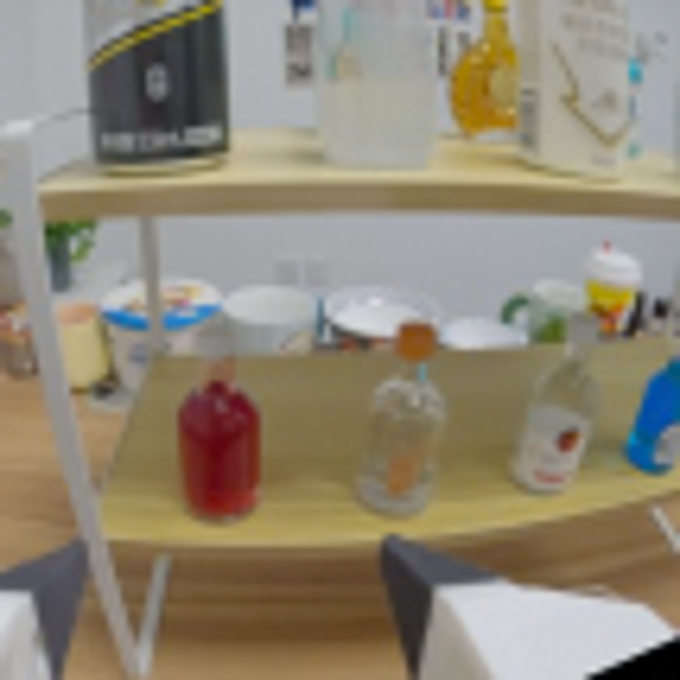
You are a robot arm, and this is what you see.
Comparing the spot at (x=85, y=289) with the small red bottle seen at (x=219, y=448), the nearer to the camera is the small red bottle seen at (x=219, y=448).
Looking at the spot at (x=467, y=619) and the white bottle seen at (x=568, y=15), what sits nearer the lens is the spot at (x=467, y=619).
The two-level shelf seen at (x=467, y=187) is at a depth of 19 cm.
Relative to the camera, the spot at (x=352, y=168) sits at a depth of 20 cm.
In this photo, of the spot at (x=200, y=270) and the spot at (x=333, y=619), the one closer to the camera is the spot at (x=333, y=619).
